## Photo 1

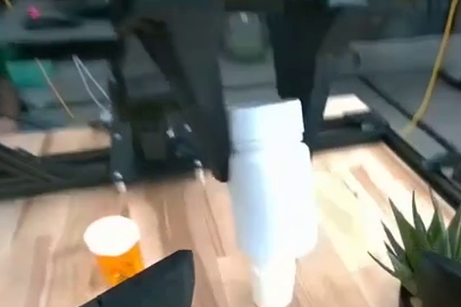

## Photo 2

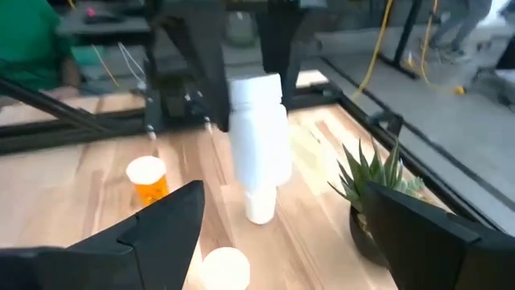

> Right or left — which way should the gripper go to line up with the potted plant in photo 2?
right
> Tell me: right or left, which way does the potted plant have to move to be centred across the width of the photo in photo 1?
left
